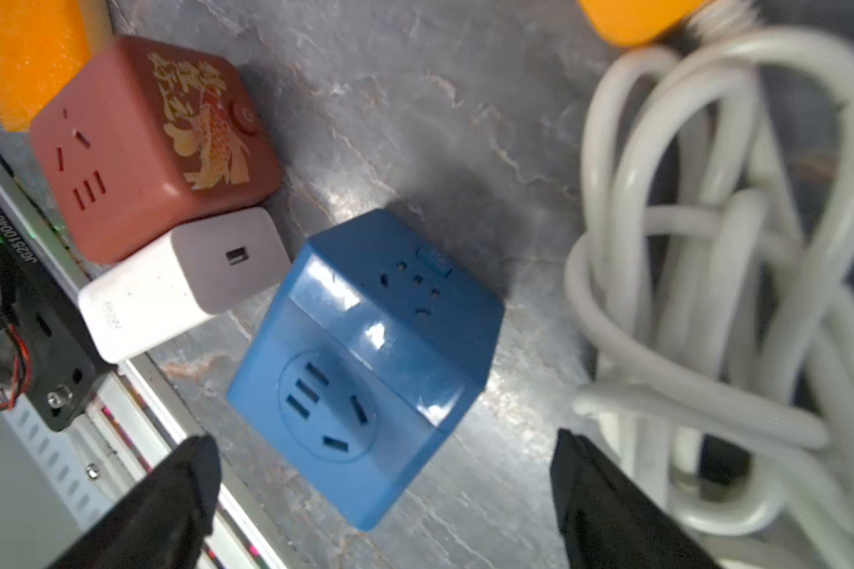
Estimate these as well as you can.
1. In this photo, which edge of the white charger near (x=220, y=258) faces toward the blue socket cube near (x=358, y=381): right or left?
Right
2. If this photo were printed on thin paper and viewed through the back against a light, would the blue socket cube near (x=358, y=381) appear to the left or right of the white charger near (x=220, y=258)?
Left
